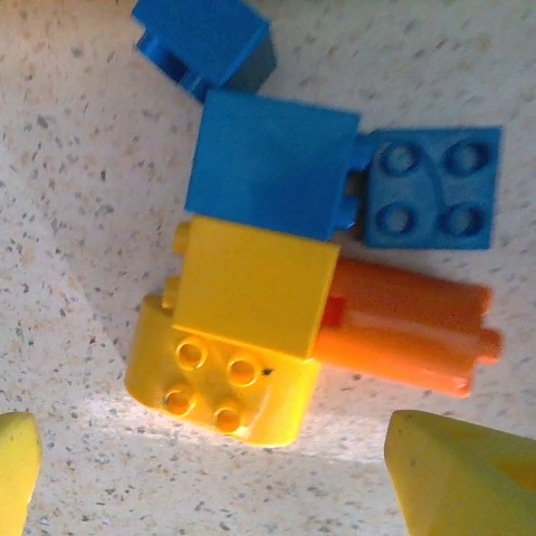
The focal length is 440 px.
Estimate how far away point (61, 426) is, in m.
0.17
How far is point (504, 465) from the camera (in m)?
0.07
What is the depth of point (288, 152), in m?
0.11
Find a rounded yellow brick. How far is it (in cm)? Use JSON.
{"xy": [221, 391], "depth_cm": 13.2}
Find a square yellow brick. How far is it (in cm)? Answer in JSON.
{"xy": [255, 285], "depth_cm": 11.4}
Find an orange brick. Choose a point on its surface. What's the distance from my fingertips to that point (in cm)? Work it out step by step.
Where the fingertips would meet: pixel (212, 434), depth ≈ 9.3 cm
Orange brick: pixel (405, 329), depth ≈ 10.9 cm
Ahead = object depth - fingertip depth = 10.9 - 9.3 = 1.6 cm
Right of the fingertips ≈ 4.9 cm
Down from the fingertips ≈ -2.0 cm
Straight-line distance = sqrt(ahead^2 + right^2 + down^2) = sqrt(1.6^2 + 4.9^2 + (-2.0)^2) = 5.5 cm
